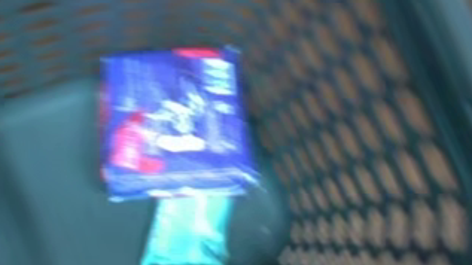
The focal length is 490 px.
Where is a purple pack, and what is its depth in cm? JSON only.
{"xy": [176, 152], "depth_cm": 38.6}
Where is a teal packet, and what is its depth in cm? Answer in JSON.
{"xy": [186, 243], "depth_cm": 42.7}
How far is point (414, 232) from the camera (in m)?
0.302
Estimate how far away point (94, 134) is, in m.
0.453
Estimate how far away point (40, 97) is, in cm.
44.1
